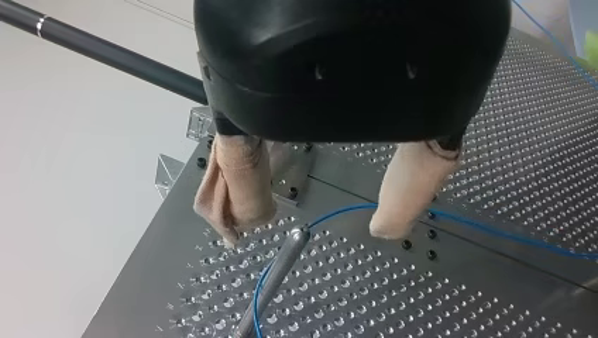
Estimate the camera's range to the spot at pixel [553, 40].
106.2 cm
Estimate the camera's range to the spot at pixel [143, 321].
33.8 cm
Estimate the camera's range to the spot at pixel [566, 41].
109.4 cm
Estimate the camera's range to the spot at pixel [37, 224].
36.9 cm
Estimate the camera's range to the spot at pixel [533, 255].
53.6 cm
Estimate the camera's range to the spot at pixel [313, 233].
44.8 cm
